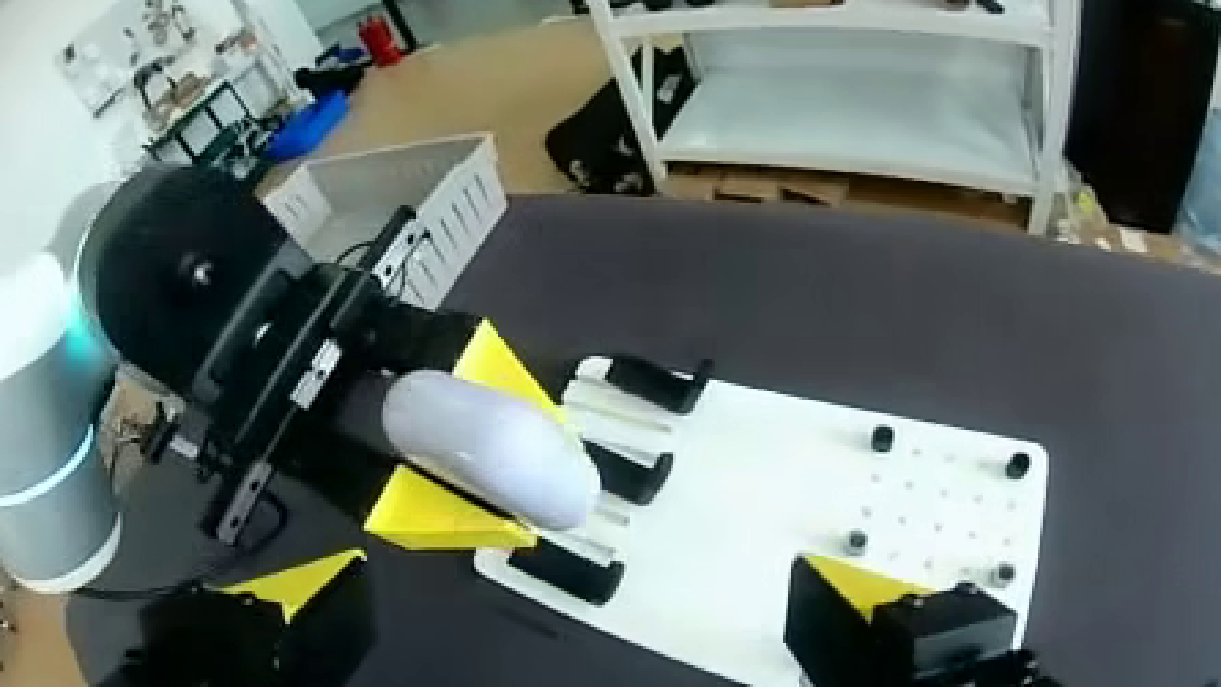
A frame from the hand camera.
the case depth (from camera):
12.6 centimeters
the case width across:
2.5 centimeters
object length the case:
5.8 centimeters
